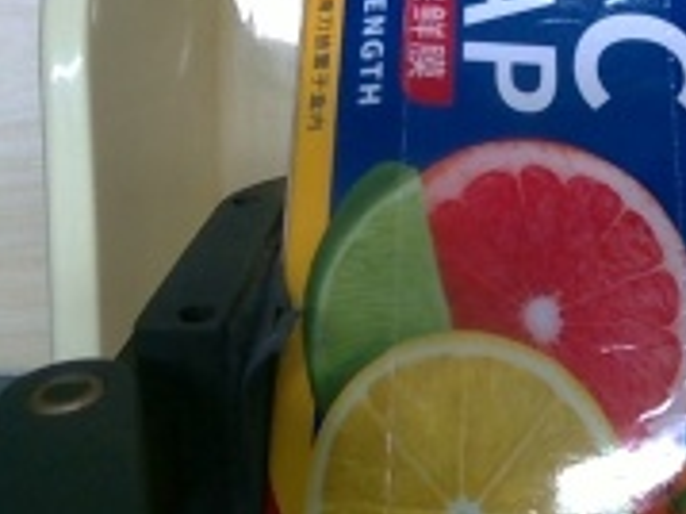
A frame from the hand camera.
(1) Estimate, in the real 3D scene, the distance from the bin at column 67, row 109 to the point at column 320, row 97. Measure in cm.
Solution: 10.4 cm
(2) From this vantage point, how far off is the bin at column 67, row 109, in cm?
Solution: 17.8 cm
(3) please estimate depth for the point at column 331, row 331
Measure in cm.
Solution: 8.3 cm
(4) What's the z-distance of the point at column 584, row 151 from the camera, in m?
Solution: 0.085 m
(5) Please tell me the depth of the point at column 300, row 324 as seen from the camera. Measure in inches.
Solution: 3.3 in
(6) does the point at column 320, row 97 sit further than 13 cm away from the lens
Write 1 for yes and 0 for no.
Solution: 0
